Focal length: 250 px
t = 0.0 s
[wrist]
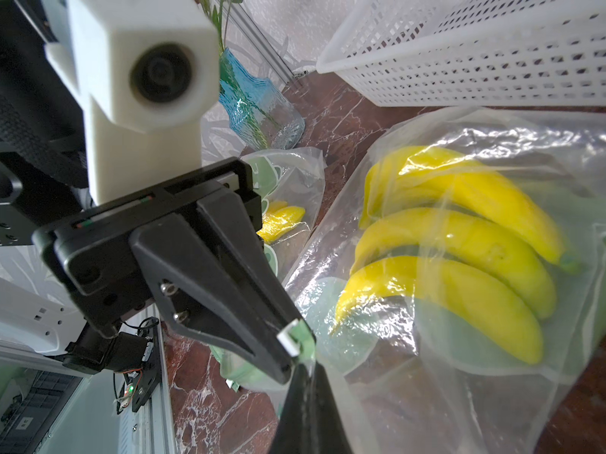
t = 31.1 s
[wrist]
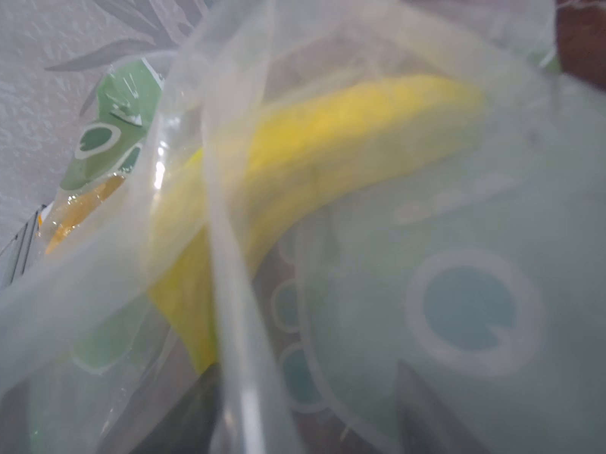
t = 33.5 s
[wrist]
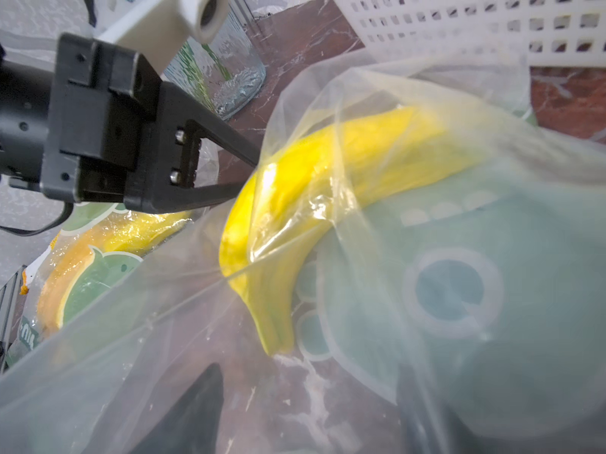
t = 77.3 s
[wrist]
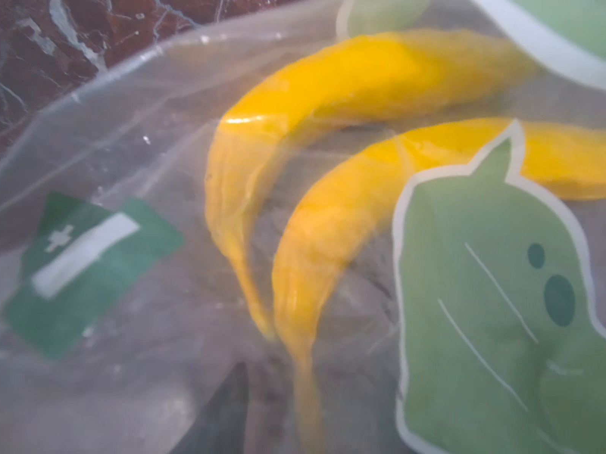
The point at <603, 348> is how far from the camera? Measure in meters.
Estimated at 0.100 m.

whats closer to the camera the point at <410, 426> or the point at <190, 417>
The point at <410, 426>, it seems.

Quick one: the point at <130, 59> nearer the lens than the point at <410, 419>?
No

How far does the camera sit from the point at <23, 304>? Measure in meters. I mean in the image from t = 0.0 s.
Estimated at 0.367 m.

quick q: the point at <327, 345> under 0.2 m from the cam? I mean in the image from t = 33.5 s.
Yes

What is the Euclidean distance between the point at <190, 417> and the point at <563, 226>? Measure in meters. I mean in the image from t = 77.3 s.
They're about 0.174 m apart.

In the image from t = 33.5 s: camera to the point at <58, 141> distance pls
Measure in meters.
Maybe 0.108 m.

